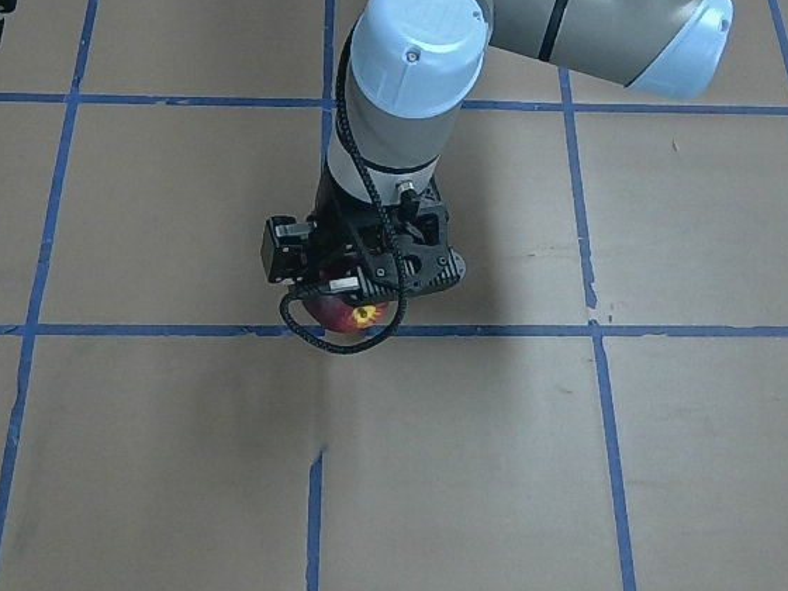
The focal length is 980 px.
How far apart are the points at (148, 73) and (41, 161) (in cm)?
13.6
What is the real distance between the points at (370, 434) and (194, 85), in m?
0.39
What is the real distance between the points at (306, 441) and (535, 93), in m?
0.41
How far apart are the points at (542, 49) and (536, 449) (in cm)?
34.8
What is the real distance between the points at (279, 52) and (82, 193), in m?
0.24
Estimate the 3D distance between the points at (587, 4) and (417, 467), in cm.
39.9
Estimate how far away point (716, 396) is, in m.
0.84
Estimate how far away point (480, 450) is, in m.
0.81
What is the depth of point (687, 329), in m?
0.87
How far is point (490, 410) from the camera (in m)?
0.83
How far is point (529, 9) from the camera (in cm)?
63.2
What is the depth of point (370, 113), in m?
0.60
